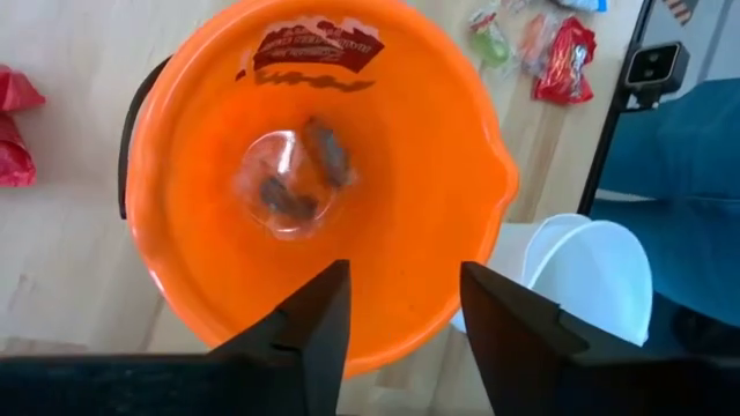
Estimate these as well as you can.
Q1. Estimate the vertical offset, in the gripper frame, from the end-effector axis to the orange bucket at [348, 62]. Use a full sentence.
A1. The up/down move of the end effector in its own frame that lines it up with the orange bucket at [348, 62] is 6.2 centimeters up.

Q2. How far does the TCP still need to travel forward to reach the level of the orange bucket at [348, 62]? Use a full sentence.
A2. Only counting the approach direction, the orange bucket at [348, 62] is forward of the fingertip plane by 11.9 centimeters.

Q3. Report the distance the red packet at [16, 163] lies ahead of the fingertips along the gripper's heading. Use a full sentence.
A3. Along where the gripper points, the separation between its tips and the red packet at [16, 163] is 9.6 centimeters.

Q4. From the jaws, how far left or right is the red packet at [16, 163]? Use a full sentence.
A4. Taken left-right from the claw, the red packet at [16, 163] is located 19.9 centimeters left.

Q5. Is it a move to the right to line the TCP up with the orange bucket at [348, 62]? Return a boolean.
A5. false

